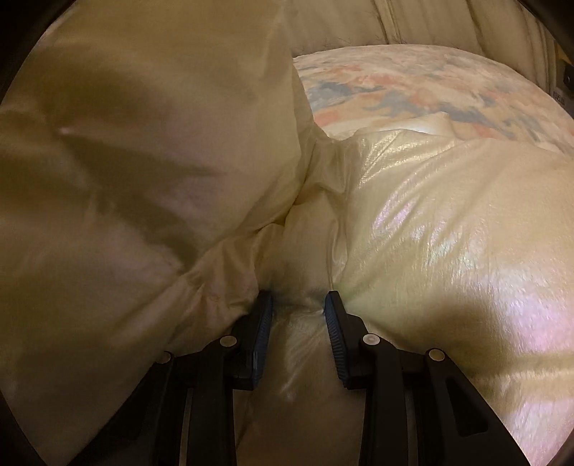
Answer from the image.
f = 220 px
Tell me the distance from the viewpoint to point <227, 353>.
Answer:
0.064 m
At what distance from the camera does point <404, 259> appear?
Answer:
0.111 m
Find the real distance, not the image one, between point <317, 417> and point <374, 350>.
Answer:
0.042 m
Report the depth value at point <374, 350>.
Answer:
0.065 m
